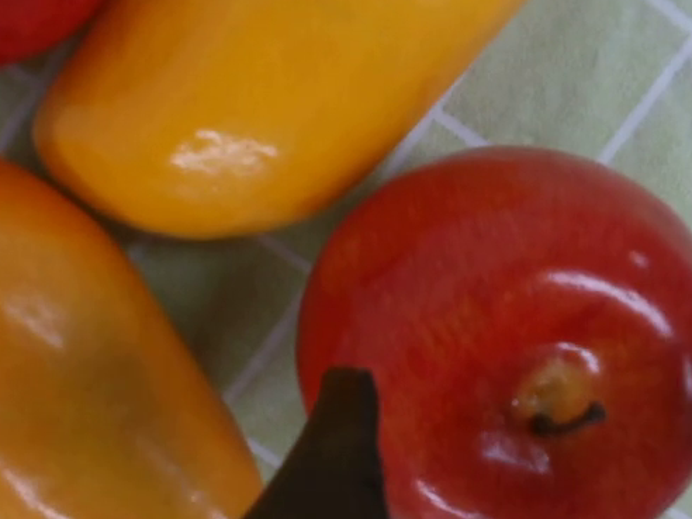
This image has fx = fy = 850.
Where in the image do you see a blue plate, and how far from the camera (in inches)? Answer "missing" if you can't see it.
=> missing
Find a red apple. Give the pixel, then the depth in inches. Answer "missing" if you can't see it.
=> [514, 349], 5.7 in
